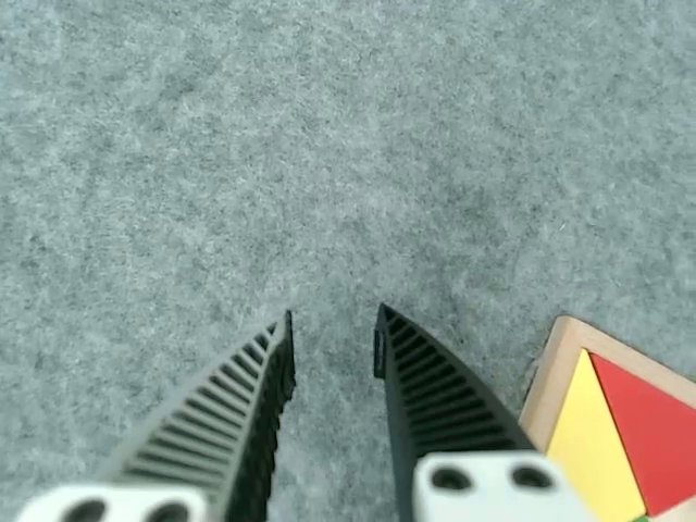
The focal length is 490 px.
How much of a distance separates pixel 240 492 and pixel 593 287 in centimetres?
18.8

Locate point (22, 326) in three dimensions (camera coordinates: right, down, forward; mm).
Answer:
(-109, 22, 166)

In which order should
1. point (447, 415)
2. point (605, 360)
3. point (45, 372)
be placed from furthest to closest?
point (605, 360) > point (45, 372) > point (447, 415)

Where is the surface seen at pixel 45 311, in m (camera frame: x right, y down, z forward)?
(-0.103, 0.017, 0.168)

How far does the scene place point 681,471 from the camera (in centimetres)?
19.8

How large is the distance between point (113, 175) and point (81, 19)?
0.065 meters

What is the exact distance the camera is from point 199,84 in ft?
0.642

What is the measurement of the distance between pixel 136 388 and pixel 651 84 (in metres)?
0.272

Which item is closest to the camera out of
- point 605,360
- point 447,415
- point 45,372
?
point 447,415

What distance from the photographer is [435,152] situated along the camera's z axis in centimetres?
21.2

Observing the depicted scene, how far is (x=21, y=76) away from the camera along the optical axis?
0.181m

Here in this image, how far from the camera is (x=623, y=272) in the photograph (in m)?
0.221

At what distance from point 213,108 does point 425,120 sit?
8.9 cm

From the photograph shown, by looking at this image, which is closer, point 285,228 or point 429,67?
point 285,228

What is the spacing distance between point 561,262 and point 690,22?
0.538ft

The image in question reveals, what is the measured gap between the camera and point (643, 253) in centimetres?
22.5

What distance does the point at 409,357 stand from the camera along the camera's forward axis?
11.3 cm

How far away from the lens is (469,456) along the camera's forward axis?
80mm

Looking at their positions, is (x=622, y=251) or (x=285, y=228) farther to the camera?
(x=622, y=251)

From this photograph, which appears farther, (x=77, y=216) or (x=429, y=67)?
(x=429, y=67)

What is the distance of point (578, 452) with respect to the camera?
190 mm

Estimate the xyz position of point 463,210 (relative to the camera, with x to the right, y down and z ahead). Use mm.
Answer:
(50, -22, 210)

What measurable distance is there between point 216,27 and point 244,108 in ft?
0.121
